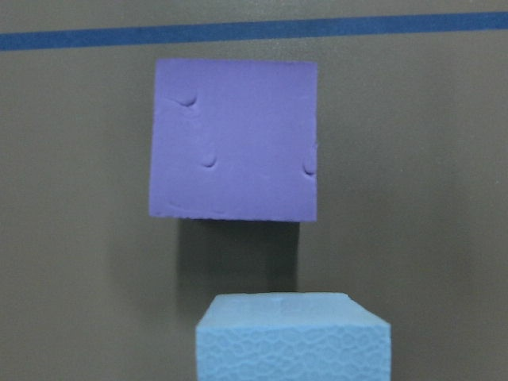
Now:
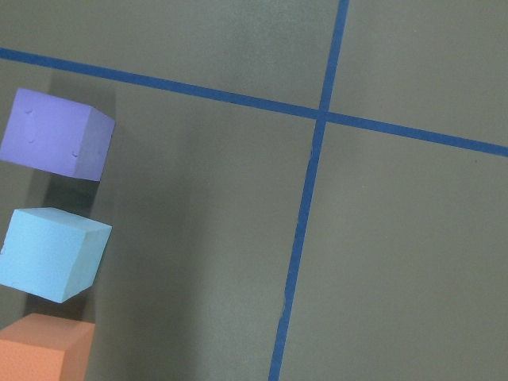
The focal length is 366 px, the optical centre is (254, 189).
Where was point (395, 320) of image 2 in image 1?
out of view
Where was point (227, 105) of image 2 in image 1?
[488, 35]
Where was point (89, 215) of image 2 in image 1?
[295, 288]
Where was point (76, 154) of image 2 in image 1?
[311, 169]
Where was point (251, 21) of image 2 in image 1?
out of view
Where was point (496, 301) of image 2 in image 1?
out of view
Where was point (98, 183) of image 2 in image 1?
[298, 226]
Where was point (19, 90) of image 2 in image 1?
[161, 63]
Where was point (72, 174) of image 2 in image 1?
[314, 214]
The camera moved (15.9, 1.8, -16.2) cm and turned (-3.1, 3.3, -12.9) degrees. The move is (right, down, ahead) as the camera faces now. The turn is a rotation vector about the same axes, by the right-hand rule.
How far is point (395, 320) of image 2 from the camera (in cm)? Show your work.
In image 1: out of view, so can't triangulate
Depth by eye ≈ 36.6 cm
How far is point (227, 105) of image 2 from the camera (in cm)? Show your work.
In image 1: (488, 35)
Lens distortion: small
Corrected for the turn = (488, 35) rotated by (3.1, -3.3, 12.9) degrees = (493, 71)
Shift in x = 493 − 227 = 266 px
Pixels from centre = 493 − 254 = 239 px
Depth = (focal length × move right − pixels from centre × move ahead) ÷ shift = (366 × 15.9 − 239 × (-16.2)) ÷ 266 = (5819.4 − (-3871.8)) ÷ 266 = 9691.2 ÷ 266 = 36.4 cm
